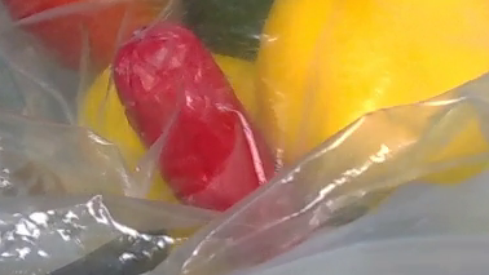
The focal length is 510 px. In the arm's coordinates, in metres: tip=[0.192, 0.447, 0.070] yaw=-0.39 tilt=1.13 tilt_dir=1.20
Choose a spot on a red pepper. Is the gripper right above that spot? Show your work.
Red pepper: at (180, 102)
Spot straight below the gripper: (276, 251)
Offset right in the image: about -0.026 m
Offset up in the image: about 0.039 m
Image right, in the arm's axes = (cos(yaw), sin(yaw)) = (cos(-0.39), sin(-0.39)) = (0.925, -0.380)
Image up, in the arm's axes = (-sin(yaw), cos(yaw)) = (0.380, 0.925)
Move = offset right * image right + offset up * image up = -0.026 * (0.925, -0.380) + 0.039 * (0.380, 0.925) = (-0.009, 0.046) m
New position = tip + move = (0.192, 0.447) + (-0.009, 0.046) = (0.183, 0.493) m
Distance to move = sqrt((-0.009)^2 + 0.046^2) = 0.047 m
Lined up (within 0.02 m)? 0.047 >= 0.02, so no
